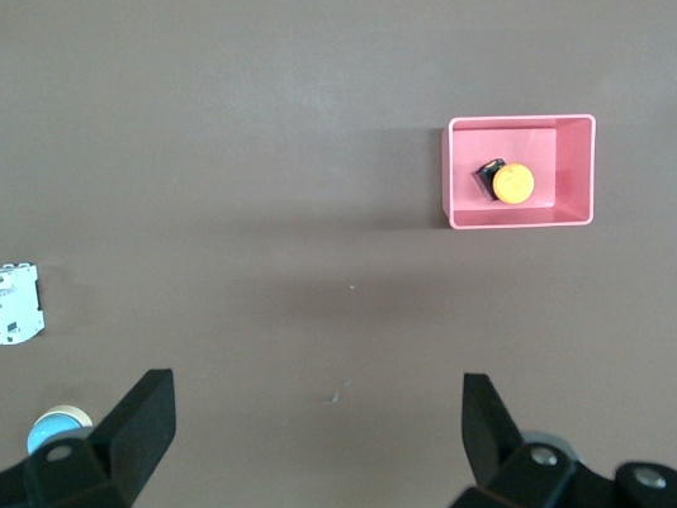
Operator: Where's the yellow button relative to the claw, left or right?
Robot: Right.
Operator: i need the depth for the yellow button
Robot: 46.9 cm.
Operator: In the wrist-mounted camera's frame, is an up or a down shift needed to point at the yellow button?
Robot: Up.
